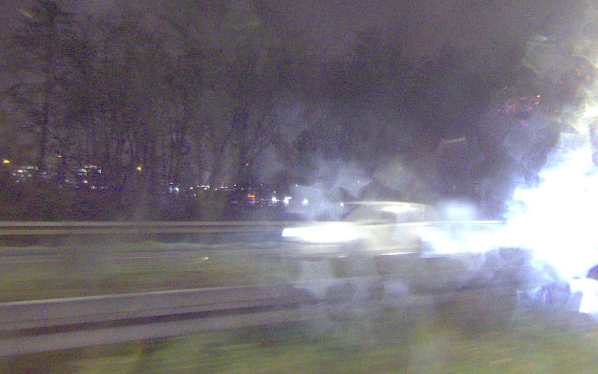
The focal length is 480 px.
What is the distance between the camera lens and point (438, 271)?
4.20 m

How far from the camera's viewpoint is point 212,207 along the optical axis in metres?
18.3

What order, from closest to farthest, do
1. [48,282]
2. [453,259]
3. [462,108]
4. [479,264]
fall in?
[479,264] → [453,259] → [48,282] → [462,108]

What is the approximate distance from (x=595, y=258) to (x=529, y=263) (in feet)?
3.99

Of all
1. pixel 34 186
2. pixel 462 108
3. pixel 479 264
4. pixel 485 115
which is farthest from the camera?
pixel 462 108

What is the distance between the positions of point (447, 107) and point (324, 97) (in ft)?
32.3

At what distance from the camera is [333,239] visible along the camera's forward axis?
11.2 meters

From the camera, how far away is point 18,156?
18.5 m

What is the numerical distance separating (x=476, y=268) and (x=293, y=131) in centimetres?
1422

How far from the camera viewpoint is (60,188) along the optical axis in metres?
17.6

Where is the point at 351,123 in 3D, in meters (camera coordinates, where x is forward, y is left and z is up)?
(30.54, -3.36, 3.87)

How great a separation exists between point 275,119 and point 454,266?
14.3 m

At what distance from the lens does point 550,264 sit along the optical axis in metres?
4.77

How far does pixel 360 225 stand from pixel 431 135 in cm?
2468

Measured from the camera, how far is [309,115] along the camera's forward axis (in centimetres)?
1976

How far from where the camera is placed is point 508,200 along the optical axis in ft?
75.1

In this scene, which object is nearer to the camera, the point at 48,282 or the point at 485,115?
the point at 48,282

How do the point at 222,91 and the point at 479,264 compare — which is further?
the point at 222,91

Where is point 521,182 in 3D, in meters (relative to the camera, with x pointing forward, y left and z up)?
(26.70, -12.96, 0.31)

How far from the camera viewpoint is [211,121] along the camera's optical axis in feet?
61.3

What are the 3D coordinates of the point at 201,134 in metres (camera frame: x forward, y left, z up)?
(19.34, 3.71, 1.96)

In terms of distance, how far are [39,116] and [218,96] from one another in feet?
75.1

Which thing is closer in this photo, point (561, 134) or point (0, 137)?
point (0, 137)
